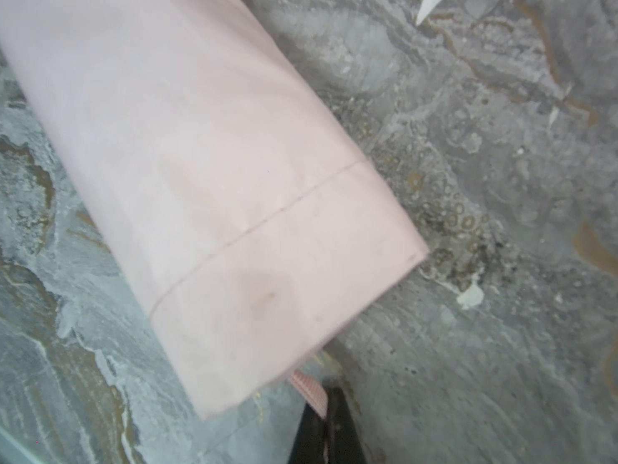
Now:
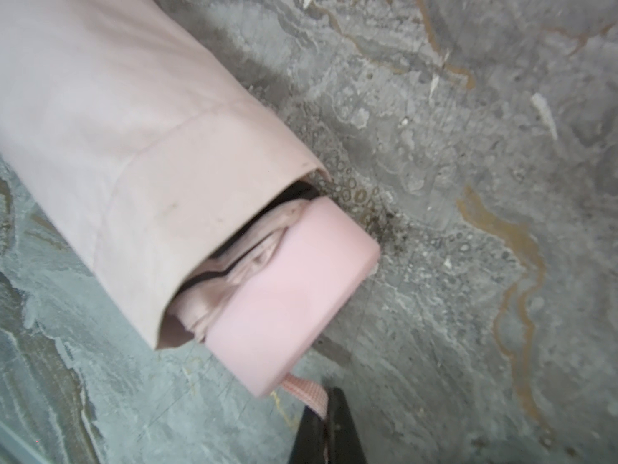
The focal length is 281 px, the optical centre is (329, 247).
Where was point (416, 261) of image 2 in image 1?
[525, 294]
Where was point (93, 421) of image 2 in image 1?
[136, 446]
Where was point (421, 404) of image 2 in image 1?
[523, 442]
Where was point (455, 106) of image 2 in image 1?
[575, 140]
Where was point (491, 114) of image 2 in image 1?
[612, 152]
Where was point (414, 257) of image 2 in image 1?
[523, 290]
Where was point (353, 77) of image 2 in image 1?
[466, 100]
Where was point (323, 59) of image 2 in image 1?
[435, 79]
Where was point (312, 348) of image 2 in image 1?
[404, 378]
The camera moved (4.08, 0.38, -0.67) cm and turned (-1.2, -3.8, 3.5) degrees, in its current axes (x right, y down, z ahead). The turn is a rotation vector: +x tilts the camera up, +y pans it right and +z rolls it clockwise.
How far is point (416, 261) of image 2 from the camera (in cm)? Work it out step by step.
Same point in image 1: (525, 294)
Lens distortion: small
With the camera's turn undone = (525, 294) rotated by (1.2, 3.8, -3.5) degrees = (556, 277)
Shift in x = 556 - 416 = 140 px
Pixels from centre = 556 - 329 = 227 px
Depth = (focal length * move right - pixels from centre * move ahead) / shift = (281 * 4.08 - 227 * (-0.67)) / 140 = (1146.48 - (-152.09)) / 140 = 1298.57 / 140 = 9.3 cm
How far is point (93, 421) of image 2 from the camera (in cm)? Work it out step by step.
Same point in image 1: (136, 446)
Lens distortion: small, but non-square pixels can throw off triangulation
Estimated depth: about 12.5 cm
